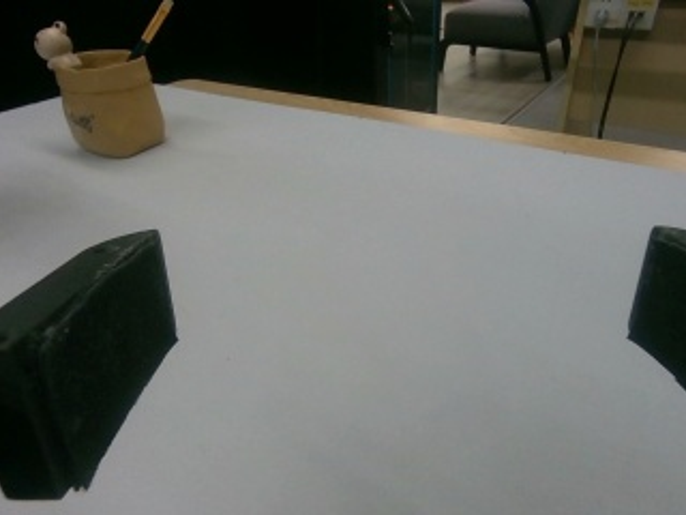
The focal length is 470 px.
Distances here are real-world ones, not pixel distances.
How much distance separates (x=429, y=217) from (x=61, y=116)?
18.50 inches

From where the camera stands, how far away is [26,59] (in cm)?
104.7

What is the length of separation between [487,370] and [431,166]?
0.214 metres

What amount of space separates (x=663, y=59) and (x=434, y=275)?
1.399 metres

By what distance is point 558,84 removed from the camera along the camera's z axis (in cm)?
302.9

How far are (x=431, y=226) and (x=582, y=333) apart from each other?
11.6 cm

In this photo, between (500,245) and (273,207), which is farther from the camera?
(273,207)

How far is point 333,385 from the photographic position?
196 mm

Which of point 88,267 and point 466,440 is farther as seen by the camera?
point 466,440

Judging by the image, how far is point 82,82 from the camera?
389 millimetres

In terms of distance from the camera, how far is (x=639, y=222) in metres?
0.279

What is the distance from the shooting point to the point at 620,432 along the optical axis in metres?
0.164

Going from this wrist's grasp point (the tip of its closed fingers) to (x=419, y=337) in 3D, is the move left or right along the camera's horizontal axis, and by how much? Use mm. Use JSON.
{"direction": "right", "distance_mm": 21}

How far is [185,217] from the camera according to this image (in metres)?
0.328

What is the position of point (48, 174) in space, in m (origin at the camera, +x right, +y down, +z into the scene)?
(-0.249, -0.070, 0.405)

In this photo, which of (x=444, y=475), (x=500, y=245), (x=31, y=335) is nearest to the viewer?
(x=31, y=335)

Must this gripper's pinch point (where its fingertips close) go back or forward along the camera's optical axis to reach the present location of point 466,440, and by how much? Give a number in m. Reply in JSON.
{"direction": "forward", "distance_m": 0.057}

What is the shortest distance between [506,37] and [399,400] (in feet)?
10.979

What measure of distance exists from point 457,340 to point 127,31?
4.242 feet

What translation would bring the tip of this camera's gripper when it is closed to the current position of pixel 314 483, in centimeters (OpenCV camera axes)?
(-2.5, 7.0, 4.9)

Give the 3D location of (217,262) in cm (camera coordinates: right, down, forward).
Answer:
(-7.3, 0.3, 27.8)

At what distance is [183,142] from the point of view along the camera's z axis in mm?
453

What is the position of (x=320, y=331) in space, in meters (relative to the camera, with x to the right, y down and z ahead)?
(-0.010, 0.035, 0.223)

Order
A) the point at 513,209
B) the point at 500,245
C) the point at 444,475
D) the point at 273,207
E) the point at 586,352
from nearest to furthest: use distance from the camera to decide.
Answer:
1. the point at 444,475
2. the point at 586,352
3. the point at 500,245
4. the point at 513,209
5. the point at 273,207

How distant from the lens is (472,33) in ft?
10.050

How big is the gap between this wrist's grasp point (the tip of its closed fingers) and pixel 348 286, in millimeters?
140

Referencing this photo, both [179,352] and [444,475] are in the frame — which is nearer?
[444,475]
